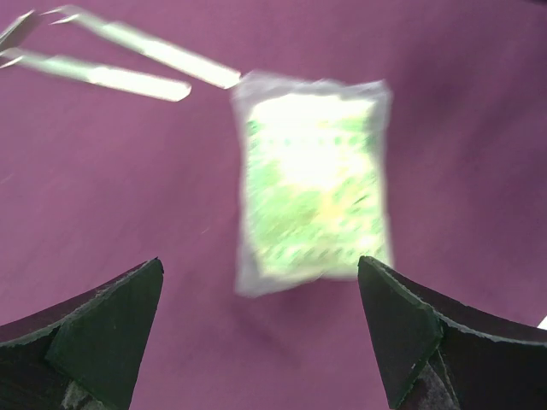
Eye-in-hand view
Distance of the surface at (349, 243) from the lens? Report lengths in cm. Roughly 18.4 cm.
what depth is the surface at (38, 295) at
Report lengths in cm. Roughly 20.9 cm.
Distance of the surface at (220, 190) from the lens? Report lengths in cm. Roughly 20.9 cm.
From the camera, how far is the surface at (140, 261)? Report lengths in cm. Roughly 20.9 cm.
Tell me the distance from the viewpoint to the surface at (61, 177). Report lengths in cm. Roughly 20.9 cm.
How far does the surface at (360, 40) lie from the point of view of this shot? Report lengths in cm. Roughly 20.7 cm.
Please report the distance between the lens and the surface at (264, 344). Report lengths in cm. Roughly 21.0 cm.
